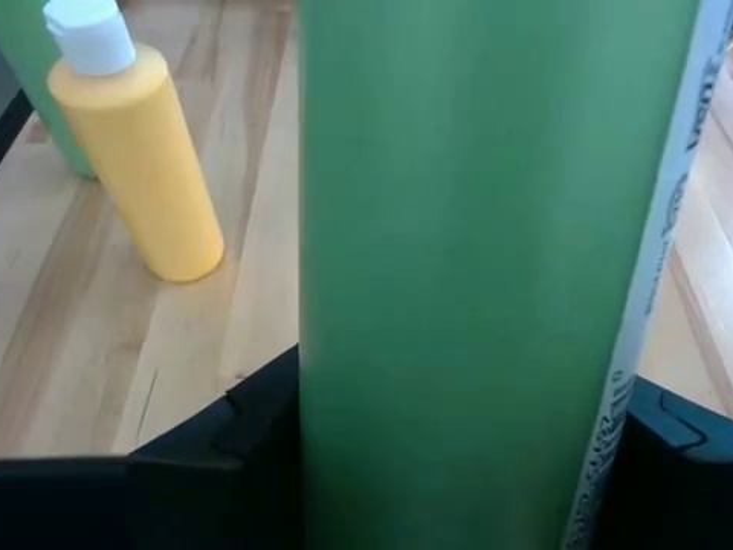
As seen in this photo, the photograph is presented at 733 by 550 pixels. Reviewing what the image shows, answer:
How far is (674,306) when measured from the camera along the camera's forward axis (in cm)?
31.9

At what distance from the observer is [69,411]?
272 mm

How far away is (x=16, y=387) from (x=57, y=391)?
0.90 inches

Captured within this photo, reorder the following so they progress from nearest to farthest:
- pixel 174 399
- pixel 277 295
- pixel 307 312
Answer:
pixel 307 312
pixel 174 399
pixel 277 295

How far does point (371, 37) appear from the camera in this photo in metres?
0.049

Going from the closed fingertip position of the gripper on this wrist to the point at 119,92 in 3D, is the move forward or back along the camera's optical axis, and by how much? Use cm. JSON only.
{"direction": "forward", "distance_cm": 10.3}

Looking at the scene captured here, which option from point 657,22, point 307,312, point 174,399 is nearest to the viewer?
point 657,22

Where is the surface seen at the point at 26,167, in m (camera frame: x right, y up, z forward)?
(-0.246, 0.078, 0.370)

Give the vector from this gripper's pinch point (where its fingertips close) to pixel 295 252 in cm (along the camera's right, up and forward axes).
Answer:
(-6.3, 3.3, 22.6)

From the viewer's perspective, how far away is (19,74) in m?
0.299

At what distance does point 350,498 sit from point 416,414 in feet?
0.062

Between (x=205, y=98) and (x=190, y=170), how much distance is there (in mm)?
189

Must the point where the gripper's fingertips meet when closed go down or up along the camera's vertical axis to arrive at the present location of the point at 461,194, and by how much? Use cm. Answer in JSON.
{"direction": "up", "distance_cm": 2.6}

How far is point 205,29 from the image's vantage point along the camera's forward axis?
48.0cm

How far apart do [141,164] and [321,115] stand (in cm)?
21.2

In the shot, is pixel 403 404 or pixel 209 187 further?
pixel 209 187

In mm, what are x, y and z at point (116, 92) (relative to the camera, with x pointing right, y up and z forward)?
(-104, 76, 211)

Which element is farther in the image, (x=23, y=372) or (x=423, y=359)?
(x=23, y=372)

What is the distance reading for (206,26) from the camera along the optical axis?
0.484 meters

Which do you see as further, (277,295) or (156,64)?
(277,295)

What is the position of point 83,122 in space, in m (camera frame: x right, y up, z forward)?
(-0.121, 0.065, 0.218)

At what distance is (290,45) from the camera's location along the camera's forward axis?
47.2 cm

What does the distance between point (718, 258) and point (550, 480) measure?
36.3cm

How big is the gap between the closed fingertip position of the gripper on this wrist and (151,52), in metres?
0.193

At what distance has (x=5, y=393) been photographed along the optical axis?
0.276m

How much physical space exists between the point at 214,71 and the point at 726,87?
1.586ft

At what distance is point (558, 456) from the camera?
62 mm
